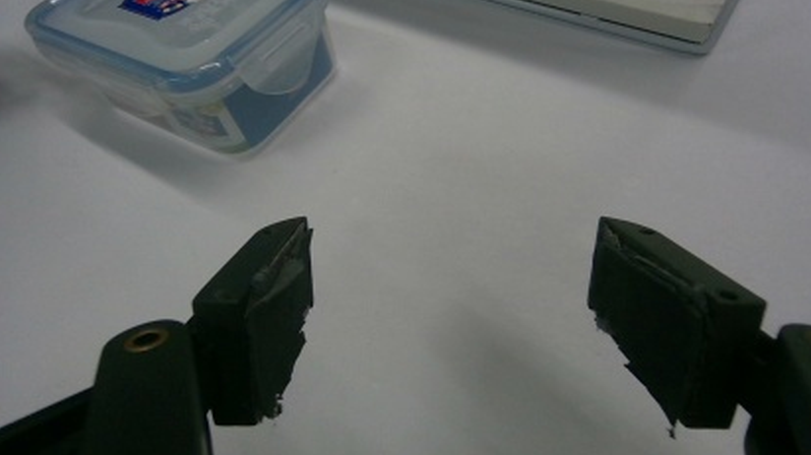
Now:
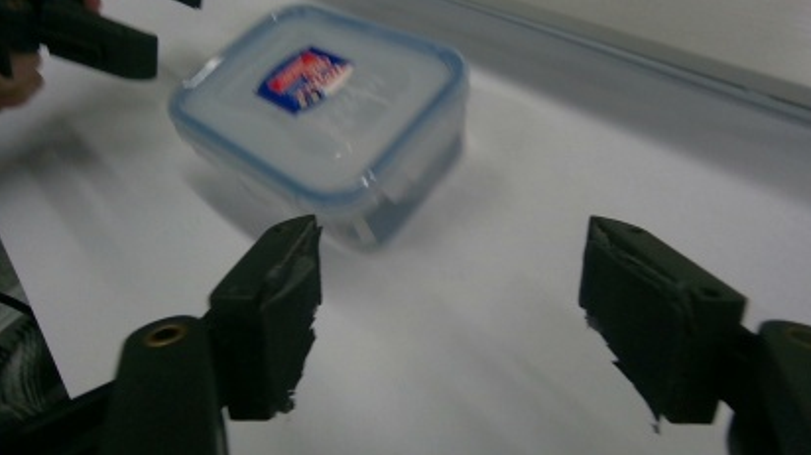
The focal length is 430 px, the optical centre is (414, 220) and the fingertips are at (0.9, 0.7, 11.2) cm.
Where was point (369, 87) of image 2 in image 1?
out of view
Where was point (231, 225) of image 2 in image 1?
[104, 148]
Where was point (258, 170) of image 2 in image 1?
[117, 63]
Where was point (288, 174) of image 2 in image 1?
[146, 63]
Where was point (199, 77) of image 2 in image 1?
out of view
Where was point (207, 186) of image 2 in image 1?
[74, 112]
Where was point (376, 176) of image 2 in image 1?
[233, 61]
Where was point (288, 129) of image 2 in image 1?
[150, 30]
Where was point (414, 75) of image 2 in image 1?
out of view
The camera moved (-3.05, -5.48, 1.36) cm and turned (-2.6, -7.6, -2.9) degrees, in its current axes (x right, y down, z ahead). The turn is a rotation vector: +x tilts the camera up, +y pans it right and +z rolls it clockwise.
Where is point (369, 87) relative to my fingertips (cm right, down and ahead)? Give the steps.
Same point in image 1: out of view, so can't triangulate
Estimated depth ≈ 17.3 cm
Right of the camera = (x − centre x) × depth ÷ focal length = (369 − 414) × 17.3 ÷ 430 = -1.8 cm
Down from the camera = (y − centre y) × depth ÷ focal length = (87 − 220) × 17.3 ÷ 430 = -5.4 cm
Offset = (right, down, depth) − fingertips = (-1.8, -5.4, 17.3) − (0.9, 0.7, 11.2) = (-2.7, -6.1, 6.1) cm
Between the fingers? no
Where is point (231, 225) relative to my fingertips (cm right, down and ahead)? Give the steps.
Same point in image 1: (104, 148)
Lens distortion: small
Corrected for the turn = (104, 148) rotated by (2.6, 7.6, 2.9) degrees = (185, 121)
Shift in y = 121 − 225 = -104 px
Pixels from centre = 121 − 220 = -99 px
Depth = (focal length × move down − pixels from centre × move ahead) ÷ shift = (430 × (-5.48) − (-99) × 1.36) ÷ (-104) = (-2356.4 − (-134.64)) ÷ (-104) = -2221.76 ÷ (-104) = 21.4 cm
Right of the camera = (x − centre x) × depth ÷ focal length = (231 − 414) × 21.4 ÷ 430 = -9.1 cm
Down from the camera = (y − centre y) × depth ÷ focal length = (225 − 220) × 21.4 ÷ 430 = 0.2 cm
Offset = (right, down, depth) − fingertips = (-9.1, 0.2, 21.4) − (0.9, 0.7, 11.2) = (-10.0, -0.5, 10.2) cm
Between the fingers? no
